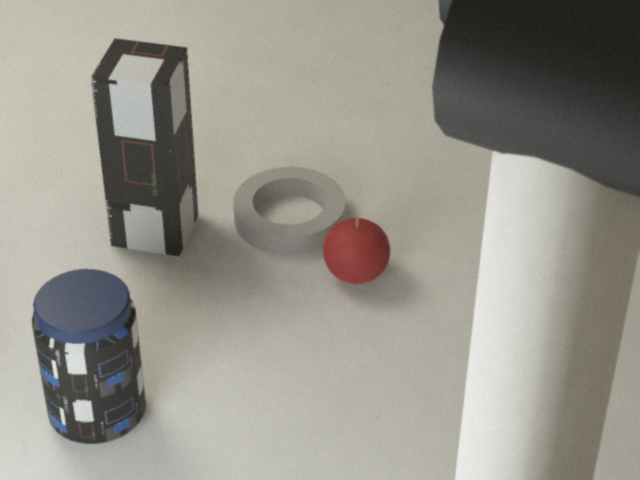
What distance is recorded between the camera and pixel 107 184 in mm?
1406

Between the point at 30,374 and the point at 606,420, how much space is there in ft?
1.717

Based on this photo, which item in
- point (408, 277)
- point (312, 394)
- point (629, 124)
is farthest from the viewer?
point (408, 277)

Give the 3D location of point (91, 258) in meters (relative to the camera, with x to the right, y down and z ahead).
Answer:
(-0.229, 0.019, 1.445)

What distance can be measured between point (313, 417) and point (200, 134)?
445 mm

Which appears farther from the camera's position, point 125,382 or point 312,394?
point 312,394

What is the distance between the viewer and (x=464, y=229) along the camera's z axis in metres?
1.481

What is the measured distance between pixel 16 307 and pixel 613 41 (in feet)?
3.080

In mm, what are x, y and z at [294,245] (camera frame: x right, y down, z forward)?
(-26, 6, 1442)

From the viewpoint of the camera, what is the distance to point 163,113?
4.379 ft

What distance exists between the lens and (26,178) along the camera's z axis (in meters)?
1.545

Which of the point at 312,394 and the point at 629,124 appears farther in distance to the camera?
the point at 312,394

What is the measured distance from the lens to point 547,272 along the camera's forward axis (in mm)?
633

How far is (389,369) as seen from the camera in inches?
52.25

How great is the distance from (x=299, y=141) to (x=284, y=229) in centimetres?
18.3

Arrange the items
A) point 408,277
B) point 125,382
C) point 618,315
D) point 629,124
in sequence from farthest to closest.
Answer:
point 408,277 > point 125,382 > point 618,315 > point 629,124

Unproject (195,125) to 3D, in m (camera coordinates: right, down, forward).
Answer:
(-0.140, -0.129, 1.620)

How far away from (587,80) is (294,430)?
75.7cm

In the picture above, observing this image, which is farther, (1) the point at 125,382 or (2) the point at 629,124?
(1) the point at 125,382

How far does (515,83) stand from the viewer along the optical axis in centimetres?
57.4

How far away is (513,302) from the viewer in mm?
652

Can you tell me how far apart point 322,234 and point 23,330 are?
0.309 metres

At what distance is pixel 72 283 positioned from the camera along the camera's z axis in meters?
1.212
